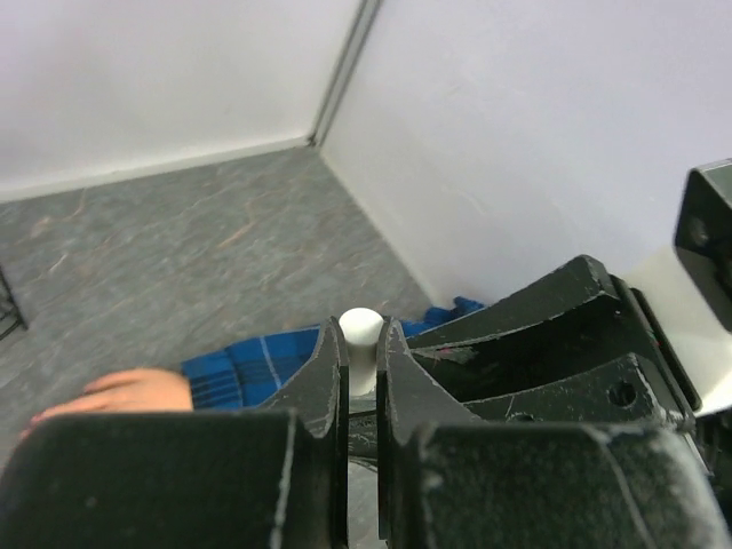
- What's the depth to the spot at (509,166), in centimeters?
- approximately 67.5 centimeters
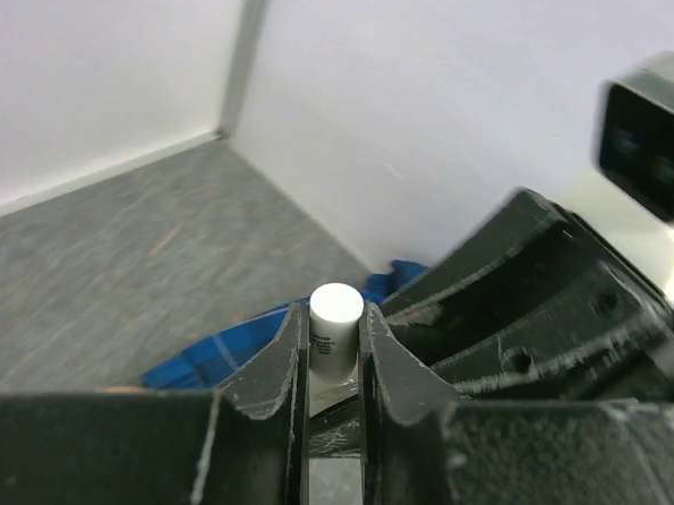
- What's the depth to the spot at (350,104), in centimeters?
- approximately 75.9 centimeters
